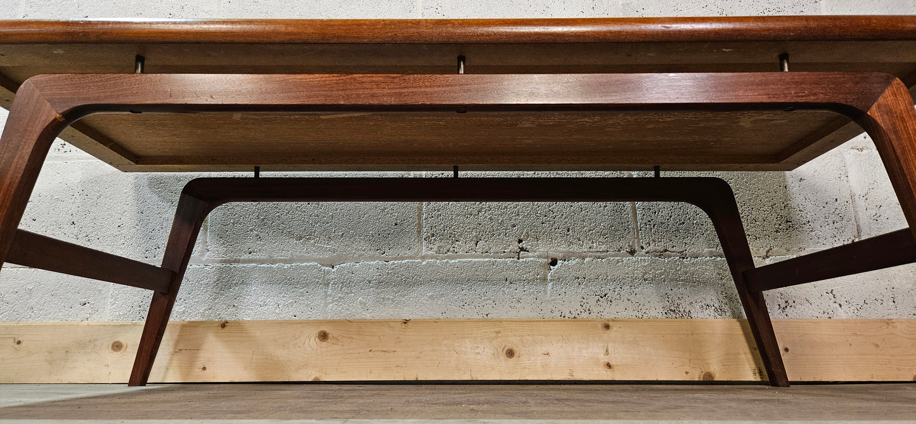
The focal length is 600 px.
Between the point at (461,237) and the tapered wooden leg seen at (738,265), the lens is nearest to the tapered wooden leg seen at (738,265).
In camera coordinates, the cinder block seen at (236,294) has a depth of 1.24 m.
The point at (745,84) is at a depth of 0.69 m.
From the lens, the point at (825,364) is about 1.17 m away.
